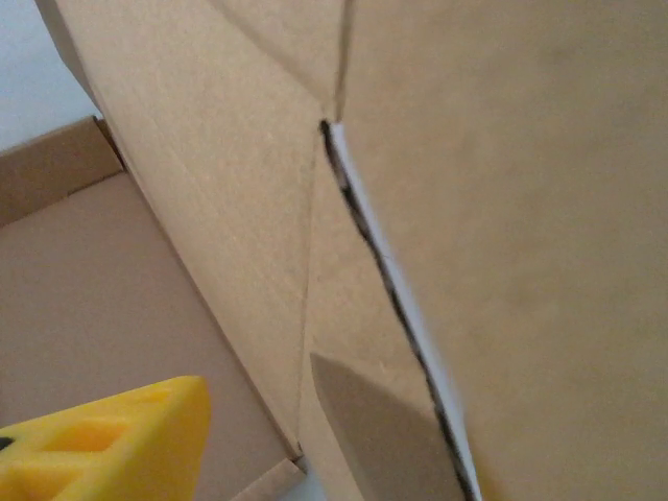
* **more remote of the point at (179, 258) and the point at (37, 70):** the point at (37, 70)
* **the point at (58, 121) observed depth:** 14.9 in
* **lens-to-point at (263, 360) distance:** 7.3 in
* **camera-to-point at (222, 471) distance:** 8.4 in
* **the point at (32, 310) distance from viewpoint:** 10.7 in
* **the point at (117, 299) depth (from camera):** 10.8 in
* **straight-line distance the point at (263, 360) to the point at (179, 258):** 5.3 in
